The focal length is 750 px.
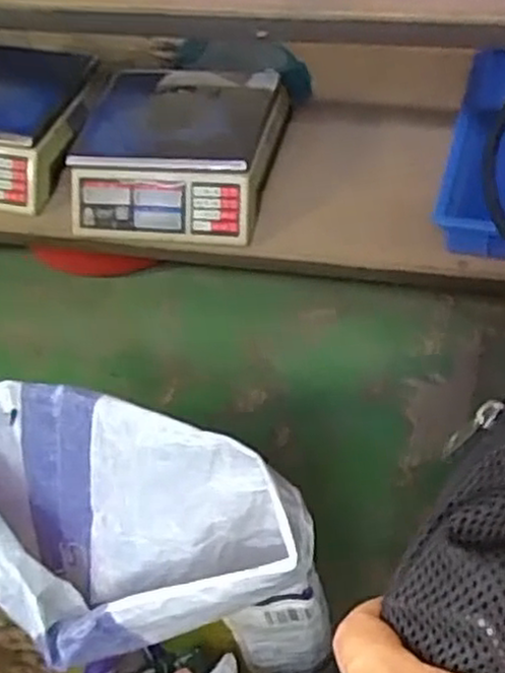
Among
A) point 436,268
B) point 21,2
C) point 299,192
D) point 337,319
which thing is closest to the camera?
point 21,2

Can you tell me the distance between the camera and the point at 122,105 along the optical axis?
124.1cm

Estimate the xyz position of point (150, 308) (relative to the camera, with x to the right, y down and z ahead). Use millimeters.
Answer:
(-167, -44, 1354)

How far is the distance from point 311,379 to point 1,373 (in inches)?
19.28

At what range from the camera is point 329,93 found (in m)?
1.31

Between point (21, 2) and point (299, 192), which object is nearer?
point (21, 2)

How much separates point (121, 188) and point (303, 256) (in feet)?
0.97

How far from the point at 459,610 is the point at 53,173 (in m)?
1.15

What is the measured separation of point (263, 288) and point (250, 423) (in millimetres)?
278

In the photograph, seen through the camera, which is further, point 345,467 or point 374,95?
point 374,95

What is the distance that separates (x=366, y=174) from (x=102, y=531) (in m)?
0.80

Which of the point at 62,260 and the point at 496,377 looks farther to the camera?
the point at 62,260

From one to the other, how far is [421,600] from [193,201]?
961mm

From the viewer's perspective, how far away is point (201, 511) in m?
0.54

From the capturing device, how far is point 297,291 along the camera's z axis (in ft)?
4.44

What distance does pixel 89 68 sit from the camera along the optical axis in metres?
1.37

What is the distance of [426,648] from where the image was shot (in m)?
0.24

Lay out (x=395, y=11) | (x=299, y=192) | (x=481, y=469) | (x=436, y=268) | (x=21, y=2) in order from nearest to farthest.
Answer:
(x=481, y=469) < (x=395, y=11) < (x=21, y=2) < (x=436, y=268) < (x=299, y=192)

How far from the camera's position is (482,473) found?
271 millimetres

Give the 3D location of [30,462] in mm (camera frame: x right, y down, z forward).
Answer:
(-178, 107, 652)

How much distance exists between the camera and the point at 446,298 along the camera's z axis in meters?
1.25

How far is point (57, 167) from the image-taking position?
4.143 feet

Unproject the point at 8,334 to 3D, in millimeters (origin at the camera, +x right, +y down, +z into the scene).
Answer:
(-385, 3, 1303)
